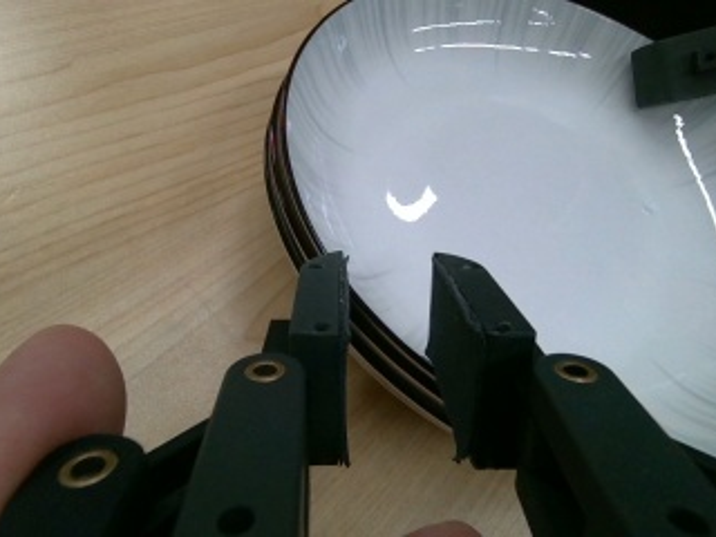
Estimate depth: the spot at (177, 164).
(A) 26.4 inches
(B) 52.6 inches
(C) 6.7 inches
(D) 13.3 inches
C
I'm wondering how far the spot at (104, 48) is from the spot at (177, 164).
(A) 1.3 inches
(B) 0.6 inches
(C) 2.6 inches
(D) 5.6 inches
C
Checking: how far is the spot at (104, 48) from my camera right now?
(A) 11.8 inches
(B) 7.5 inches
B
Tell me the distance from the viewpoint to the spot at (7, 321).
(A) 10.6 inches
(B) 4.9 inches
B
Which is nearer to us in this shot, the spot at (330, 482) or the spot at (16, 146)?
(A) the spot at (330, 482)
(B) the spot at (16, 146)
A
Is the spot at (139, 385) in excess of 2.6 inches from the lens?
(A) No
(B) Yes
B
